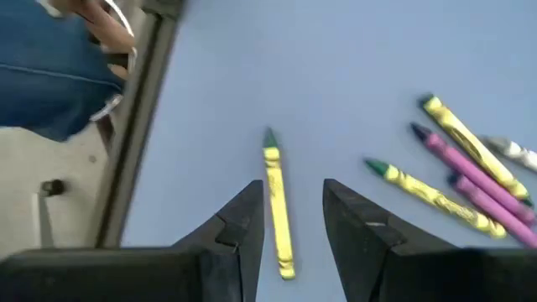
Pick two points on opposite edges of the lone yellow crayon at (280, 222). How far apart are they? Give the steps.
True span ~ 9.1 cm
Edges: (268, 129), (288, 280)
Apparent span = sqrt((288 - 268)**2 + (280 - 129)**2) = 152 px
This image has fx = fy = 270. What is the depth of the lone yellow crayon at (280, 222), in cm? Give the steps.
Distance from the camera = focal length * true span / apparent span = 270 * 9.1 / 152 = 16.2 cm
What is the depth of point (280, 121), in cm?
16.6
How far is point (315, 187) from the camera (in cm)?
16.6
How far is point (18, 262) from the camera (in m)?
0.03
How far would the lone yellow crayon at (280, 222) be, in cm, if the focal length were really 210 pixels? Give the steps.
Distance from the camera = focal length * true span / apparent span = 210 * 9.1 / 152 = 12.6 cm
